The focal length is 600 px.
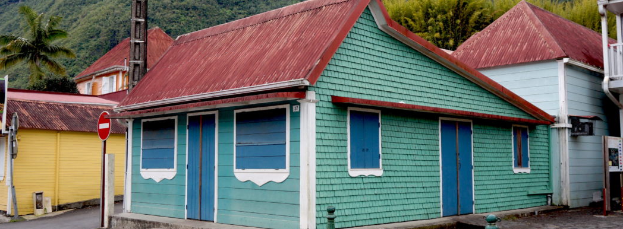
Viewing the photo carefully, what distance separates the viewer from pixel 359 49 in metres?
11.0

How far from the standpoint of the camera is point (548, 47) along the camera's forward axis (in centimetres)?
1660

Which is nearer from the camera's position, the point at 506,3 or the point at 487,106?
the point at 487,106

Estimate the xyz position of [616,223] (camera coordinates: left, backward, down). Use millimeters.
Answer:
(-6517, -12657, 2346)

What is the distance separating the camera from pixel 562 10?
37891mm

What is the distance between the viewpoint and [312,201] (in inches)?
382

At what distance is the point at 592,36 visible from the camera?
20315mm

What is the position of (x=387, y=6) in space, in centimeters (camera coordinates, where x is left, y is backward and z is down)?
(-532, -4172, -757)

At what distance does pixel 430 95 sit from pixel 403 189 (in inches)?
86.2

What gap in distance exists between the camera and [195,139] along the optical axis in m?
12.2

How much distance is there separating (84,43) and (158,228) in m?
47.5

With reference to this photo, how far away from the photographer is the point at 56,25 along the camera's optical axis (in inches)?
1543

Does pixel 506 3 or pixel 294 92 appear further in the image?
pixel 506 3

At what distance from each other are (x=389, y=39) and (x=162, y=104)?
4.99 metres

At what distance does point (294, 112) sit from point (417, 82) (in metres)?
3.38

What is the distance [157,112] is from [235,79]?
2.20m

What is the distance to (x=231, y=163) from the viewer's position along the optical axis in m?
11.2

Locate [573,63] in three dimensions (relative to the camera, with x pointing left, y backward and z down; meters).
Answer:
(-7.19, -16.27, -1.40)

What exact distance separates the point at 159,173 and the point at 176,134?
3.61 feet

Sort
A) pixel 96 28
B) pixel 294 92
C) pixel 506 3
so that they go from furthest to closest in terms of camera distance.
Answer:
pixel 96 28
pixel 506 3
pixel 294 92

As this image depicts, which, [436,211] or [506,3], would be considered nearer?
[436,211]

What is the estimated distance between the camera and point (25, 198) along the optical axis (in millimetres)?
18600

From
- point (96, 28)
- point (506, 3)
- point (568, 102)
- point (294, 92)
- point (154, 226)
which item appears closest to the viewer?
point (294, 92)
